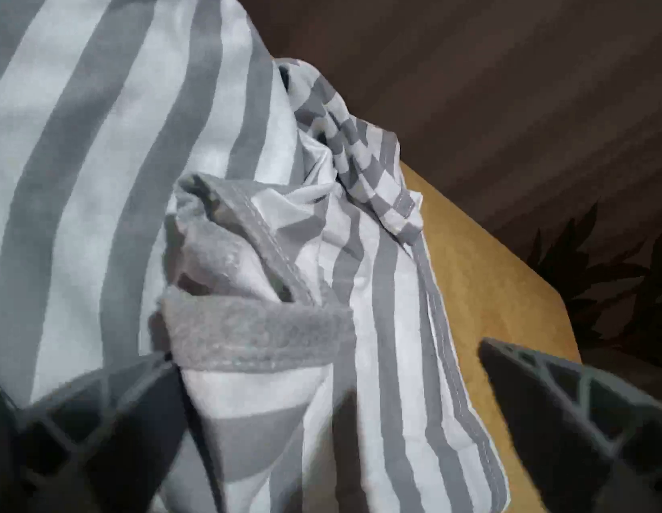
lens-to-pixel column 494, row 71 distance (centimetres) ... 75.4
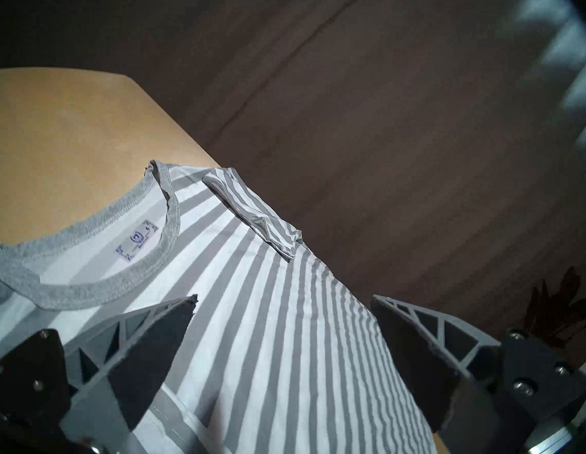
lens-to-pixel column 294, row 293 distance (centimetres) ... 36.5
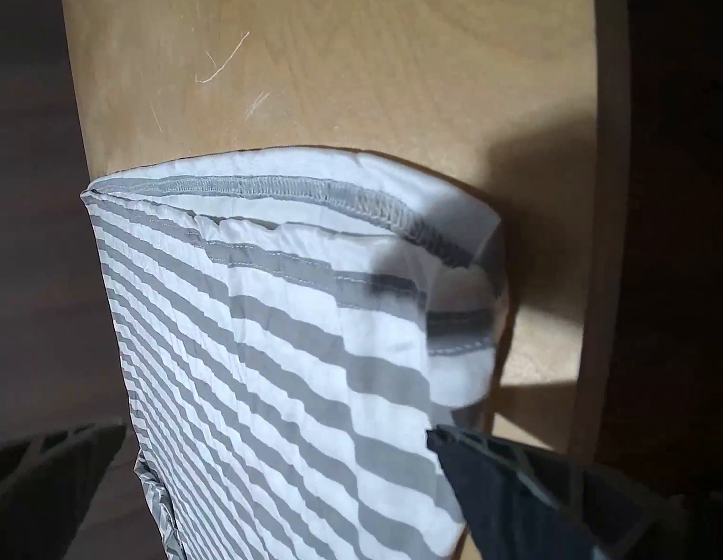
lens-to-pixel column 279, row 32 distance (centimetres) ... 17.0
